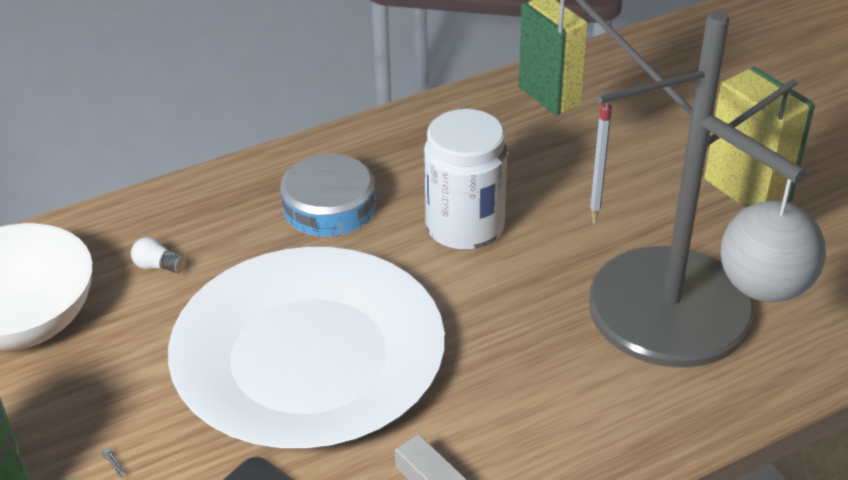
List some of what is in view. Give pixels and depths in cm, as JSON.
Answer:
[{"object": "bolt", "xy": [113, 461], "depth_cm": 93.1}, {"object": "can", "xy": [328, 195], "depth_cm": 111.3}]

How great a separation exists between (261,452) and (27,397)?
0.199m

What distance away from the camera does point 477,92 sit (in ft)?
4.223

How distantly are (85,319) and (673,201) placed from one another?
53.5cm

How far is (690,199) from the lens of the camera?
0.959 m

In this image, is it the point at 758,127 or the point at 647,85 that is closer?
the point at 647,85

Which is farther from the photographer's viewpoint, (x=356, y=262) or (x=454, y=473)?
(x=356, y=262)

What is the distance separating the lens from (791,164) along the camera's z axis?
856 millimetres

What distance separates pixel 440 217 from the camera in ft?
3.564

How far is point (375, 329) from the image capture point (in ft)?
3.386

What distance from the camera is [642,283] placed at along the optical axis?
1054 mm

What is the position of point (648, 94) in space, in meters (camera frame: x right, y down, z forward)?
(0.230, -0.149, 1.281)

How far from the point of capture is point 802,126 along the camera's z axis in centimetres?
100.3

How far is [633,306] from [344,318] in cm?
24.0

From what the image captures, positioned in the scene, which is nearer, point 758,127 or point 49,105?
point 758,127

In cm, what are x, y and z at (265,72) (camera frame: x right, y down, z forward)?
(-34.8, -36.7, 274.3)

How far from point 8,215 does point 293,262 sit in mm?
1488

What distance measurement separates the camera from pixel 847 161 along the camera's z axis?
1.195 meters
